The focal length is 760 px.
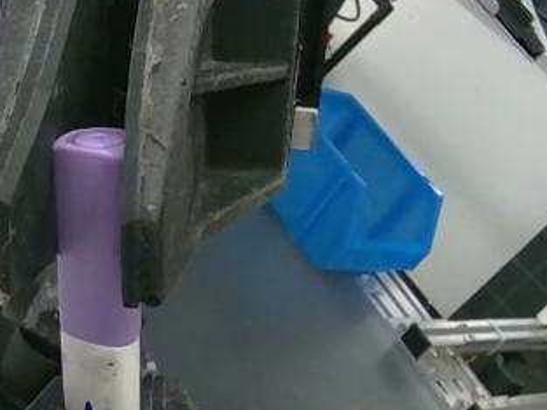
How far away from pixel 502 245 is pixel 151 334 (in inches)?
75.20

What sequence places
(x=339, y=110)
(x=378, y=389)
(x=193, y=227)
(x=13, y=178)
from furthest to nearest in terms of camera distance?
(x=339, y=110) > (x=378, y=389) > (x=193, y=227) > (x=13, y=178)

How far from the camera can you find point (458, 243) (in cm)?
249.3

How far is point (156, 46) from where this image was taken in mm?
114

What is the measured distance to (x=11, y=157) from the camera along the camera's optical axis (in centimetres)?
9.8

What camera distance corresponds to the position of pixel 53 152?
105mm

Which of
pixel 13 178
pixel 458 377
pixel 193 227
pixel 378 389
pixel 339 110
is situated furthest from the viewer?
pixel 339 110

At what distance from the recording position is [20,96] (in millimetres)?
104

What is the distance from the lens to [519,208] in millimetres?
2381

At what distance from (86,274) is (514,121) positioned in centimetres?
243.3

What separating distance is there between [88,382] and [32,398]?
425mm

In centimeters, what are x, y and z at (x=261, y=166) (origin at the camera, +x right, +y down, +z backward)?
(-0.3, -0.8, -16.2)

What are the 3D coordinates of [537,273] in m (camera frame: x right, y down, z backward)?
(0.700, 0.192, -2.177)

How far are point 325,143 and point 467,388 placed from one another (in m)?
0.31

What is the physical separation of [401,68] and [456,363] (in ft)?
6.31

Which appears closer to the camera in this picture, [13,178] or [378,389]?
[13,178]

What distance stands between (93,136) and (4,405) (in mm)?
450

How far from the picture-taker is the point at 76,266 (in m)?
0.11

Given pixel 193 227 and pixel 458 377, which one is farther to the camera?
pixel 458 377

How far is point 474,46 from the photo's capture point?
8.291 feet

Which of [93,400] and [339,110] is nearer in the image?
[93,400]

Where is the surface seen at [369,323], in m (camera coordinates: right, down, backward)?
(0.104, 0.134, -0.862)

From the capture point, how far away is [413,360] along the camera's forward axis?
2.784ft
